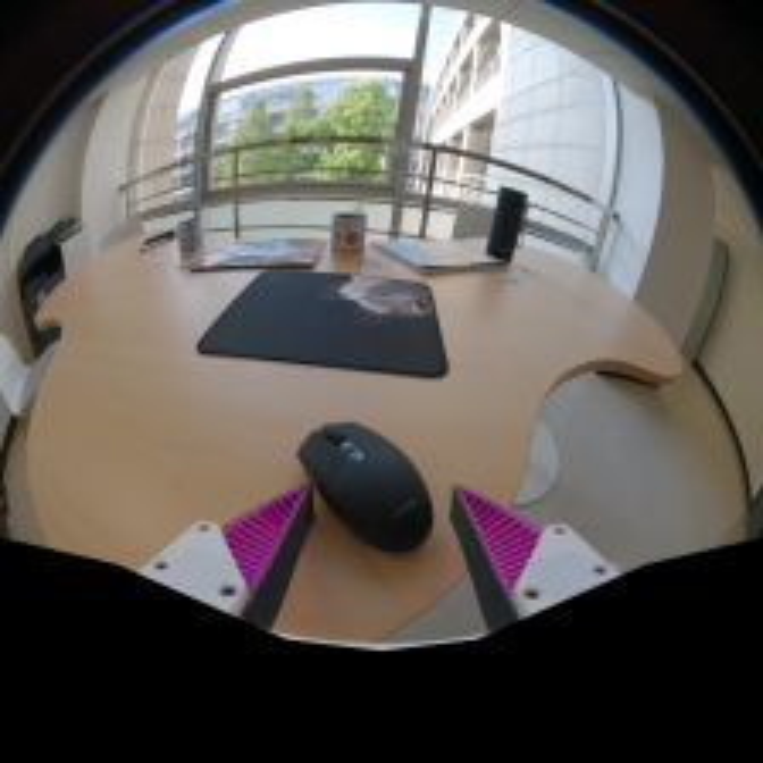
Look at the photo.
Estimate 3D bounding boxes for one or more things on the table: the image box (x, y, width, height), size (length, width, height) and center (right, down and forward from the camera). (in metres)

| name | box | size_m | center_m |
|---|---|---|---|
| black computer mouse | [296, 422, 137, 130] | [0.104, 0.055, 0.041] | [-0.011, 0.070, 0.190] |

